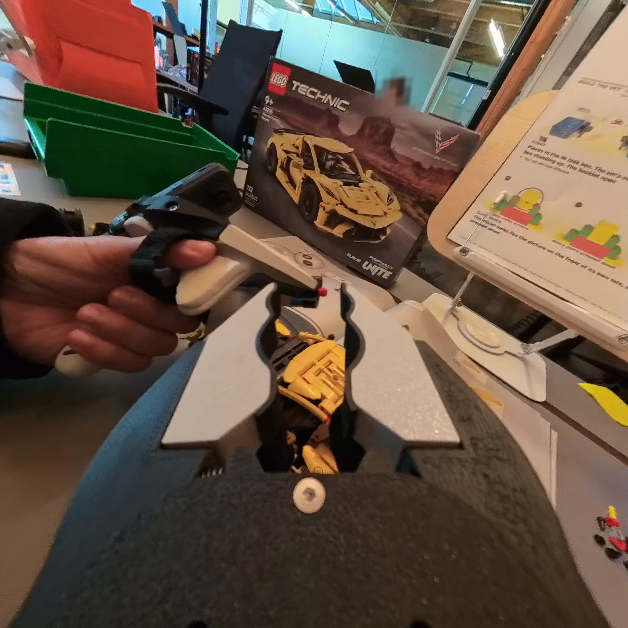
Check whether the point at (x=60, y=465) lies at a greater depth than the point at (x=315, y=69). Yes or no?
No.
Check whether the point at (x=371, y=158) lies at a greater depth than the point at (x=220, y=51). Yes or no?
No.
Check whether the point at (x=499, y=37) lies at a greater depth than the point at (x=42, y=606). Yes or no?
Yes.
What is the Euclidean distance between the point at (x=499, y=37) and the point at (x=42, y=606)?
4897 millimetres.
